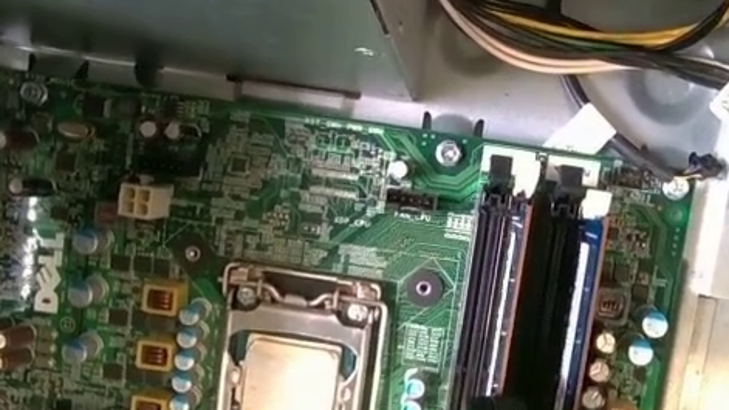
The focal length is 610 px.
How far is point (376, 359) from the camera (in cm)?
19.6
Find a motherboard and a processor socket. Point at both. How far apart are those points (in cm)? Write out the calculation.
Motherboard: pixel (215, 302), depth: about 19.6 cm
Processor socket: pixel (297, 389), depth: about 19.5 cm
Difference across the image: about 3.8 cm
Depth difference = 19.6 - 19.5 = 0.1 cm
Straight-line distance = sqrt(difference across the image^2 + depth difference^2) = sqrt(3.8^2 + 0.1^2) = 3.8 cm
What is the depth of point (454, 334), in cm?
19.8
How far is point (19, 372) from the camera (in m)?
0.200
